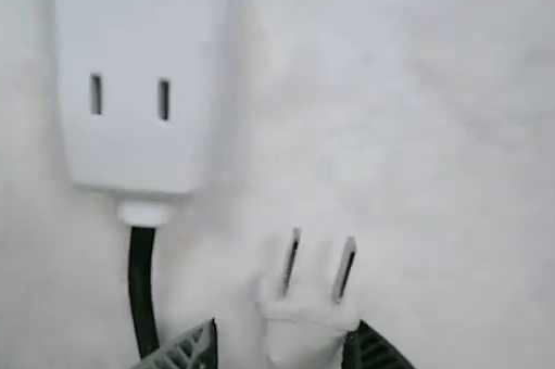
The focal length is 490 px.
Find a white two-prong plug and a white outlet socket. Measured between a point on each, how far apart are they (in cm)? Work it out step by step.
White two-prong plug: at (306, 304), depth ~ 12.5 cm
White outlet socket: at (139, 87), depth ~ 10.5 cm
Gap across the image ~ 6.2 cm
Depth gap = 12.5 - 10.5 = 2.0 cm
Distance = sqrt(gap across the image**2 + depth gap**2) = sqrt(6.2**2 + 2.0**2) = 6.5 cm
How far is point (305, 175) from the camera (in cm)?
11.6
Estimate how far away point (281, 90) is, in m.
0.108
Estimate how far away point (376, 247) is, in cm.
12.2
